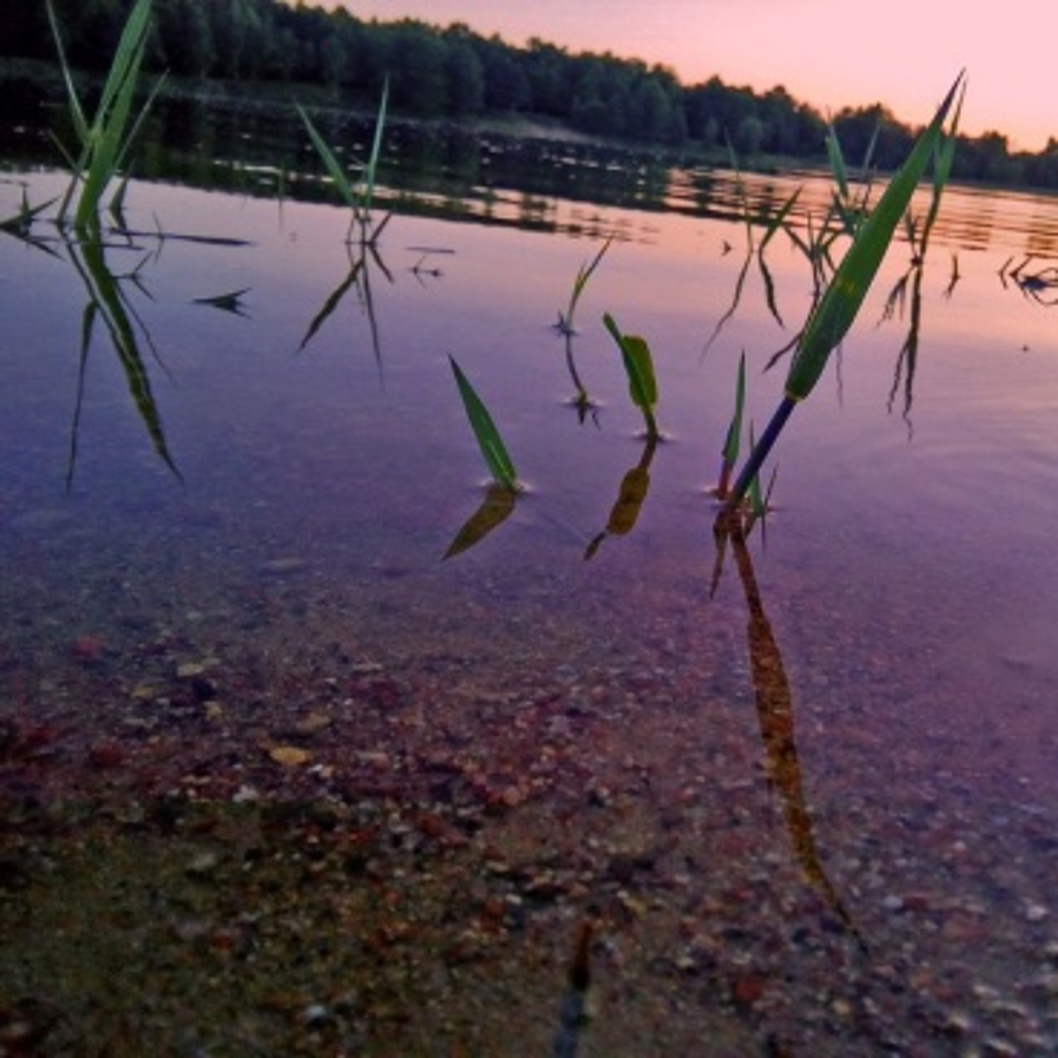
What's the span of the clump of grass at (843, 294) along its longest direction? (in millimeters) Roughly is fine. Reply in plain English. It comes to about 230 millimeters.
